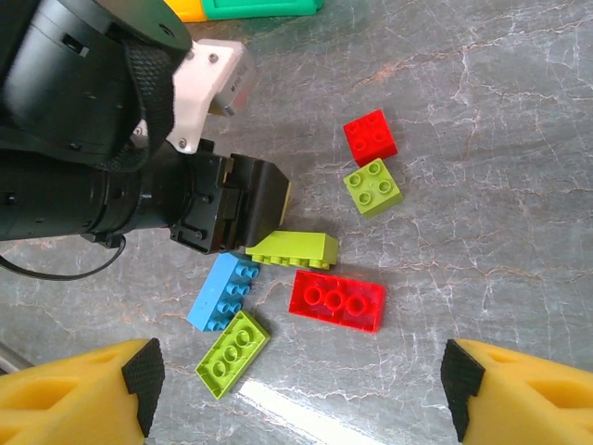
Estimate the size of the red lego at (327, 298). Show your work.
Real size ≈ 6.5 cm
Edge pixels: (293, 291), (383, 310)
Size in the image = √((383 − 293)² + (310 − 291)²) = 92 px
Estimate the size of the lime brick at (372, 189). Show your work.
Real size ≈ 3.5 cm
Edge pixels: (361, 168), (384, 210)
Size in the image = √((384 − 361)² + (210 − 168)²) = 48 px
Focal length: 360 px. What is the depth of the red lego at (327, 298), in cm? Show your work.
Depth = focal length × real size / size in the image = 360 × 6.5 / 92 = 25.4 cm
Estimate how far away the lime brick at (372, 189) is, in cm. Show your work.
Depth = focal length × real size / size in the image = 360 × 3.5 / 48 = 26.2 cm
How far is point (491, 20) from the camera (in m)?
0.275
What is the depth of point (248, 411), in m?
0.281
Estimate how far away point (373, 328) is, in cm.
23.8
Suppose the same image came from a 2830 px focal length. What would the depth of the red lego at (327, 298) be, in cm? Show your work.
Depth = focal length × real size / size in the image = 2830 × 6.5 / 92 = 199.9 cm
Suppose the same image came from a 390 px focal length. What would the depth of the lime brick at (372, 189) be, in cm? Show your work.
Depth = focal length × real size / size in the image = 390 × 3.5 / 48 = 28.4 cm
